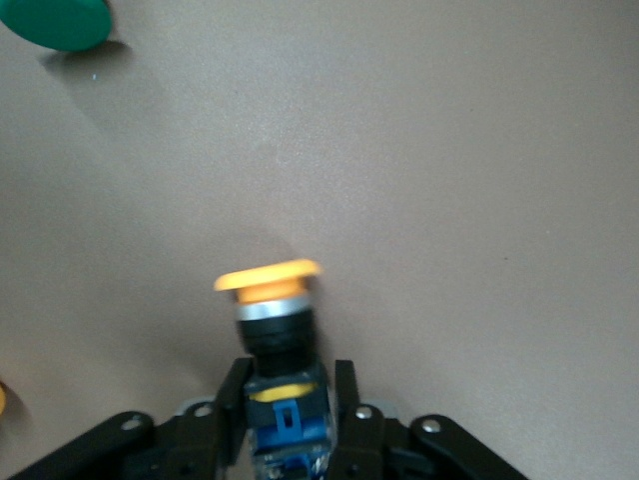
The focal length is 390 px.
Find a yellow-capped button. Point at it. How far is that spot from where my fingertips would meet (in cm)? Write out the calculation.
Where the fingertips would meet: at (296, 382), depth: about 16.4 cm
Yellow-capped button: at (281, 280), depth: about 14.0 cm
Ahead = object depth - fingertip depth = 14.0 - 16.4 = -2.4 cm
Right of the fingertips: about -0.4 cm
Down from the fingertips: about -4.6 cm
Straight-line distance = sqrt(ahead^2 + right^2 + down^2) = sqrt((-2.4)^2 + (-0.4)^2 + (-4.6)^2) = 5.2 cm
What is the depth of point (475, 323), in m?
0.170
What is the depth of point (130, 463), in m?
0.102
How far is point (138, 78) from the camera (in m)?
0.169
